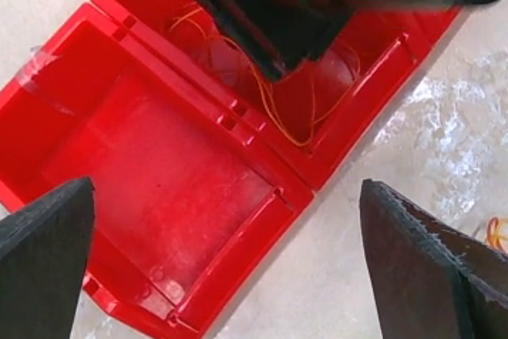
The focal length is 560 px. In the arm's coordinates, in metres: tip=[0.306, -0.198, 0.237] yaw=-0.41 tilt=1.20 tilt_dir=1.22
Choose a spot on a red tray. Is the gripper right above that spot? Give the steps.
Red tray: pixel (197, 198)
Going straight down, the gripper lands at: (292, 256)
Error right in the image ≈ -0.062 m
Error up in the image ≈ 0.038 m
Image right, in the arm's axes = (cos(yaw), sin(yaw)) = (cos(-0.41), sin(-0.41)) = (0.917, -0.399)
Image up, in the arm's axes = (-sin(yaw), cos(yaw)) = (0.399, 0.917)
Move = error right · image right + error up · image up = -0.062 · (0.917, -0.399) + 0.038 · (0.399, 0.917) = (-0.042, 0.060) m
Target = tip + move = (0.306, -0.198) + (-0.042, 0.060) = (0.264, -0.138) m
Length of the move = √((-0.042)² + 0.060²) = 0.073 m
Lined up (within 0.02 m)? 0.073 ≥ 0.02, so no
